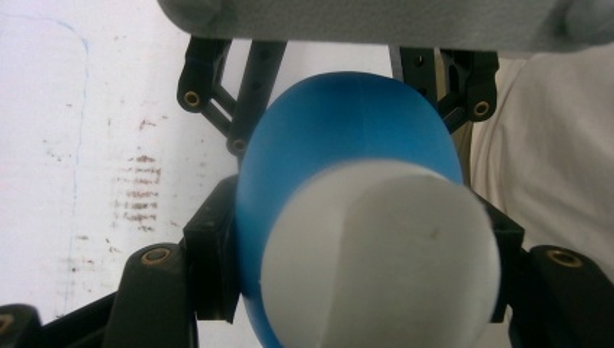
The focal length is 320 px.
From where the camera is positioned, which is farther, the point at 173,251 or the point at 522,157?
the point at 522,157

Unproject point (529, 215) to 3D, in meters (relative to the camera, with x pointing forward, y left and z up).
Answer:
(0.355, -0.252, -0.046)

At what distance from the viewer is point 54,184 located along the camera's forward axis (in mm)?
293

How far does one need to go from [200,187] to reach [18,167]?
0.17 m

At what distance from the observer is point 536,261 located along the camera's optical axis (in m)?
0.07

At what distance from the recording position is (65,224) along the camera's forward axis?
0.29 metres

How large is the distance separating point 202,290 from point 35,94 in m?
0.33

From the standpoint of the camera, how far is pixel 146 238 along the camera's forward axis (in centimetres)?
29.9

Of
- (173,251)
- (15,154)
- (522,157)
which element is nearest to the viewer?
(173,251)

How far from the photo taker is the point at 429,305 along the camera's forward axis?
0.05m

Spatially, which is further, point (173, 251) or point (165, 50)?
point (165, 50)

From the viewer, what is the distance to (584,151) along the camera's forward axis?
0.31 m

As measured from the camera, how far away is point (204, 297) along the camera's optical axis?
0.245 ft

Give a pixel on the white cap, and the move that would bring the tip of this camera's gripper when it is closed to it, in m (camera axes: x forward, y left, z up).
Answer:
[380,254], offset (-0.062, -0.002, -0.006)

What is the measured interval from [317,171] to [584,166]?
1.224ft

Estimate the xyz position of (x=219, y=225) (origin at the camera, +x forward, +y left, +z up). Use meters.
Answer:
(0.074, 0.021, -0.012)

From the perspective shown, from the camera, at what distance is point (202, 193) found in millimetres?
302

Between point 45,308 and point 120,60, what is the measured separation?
0.803 feet
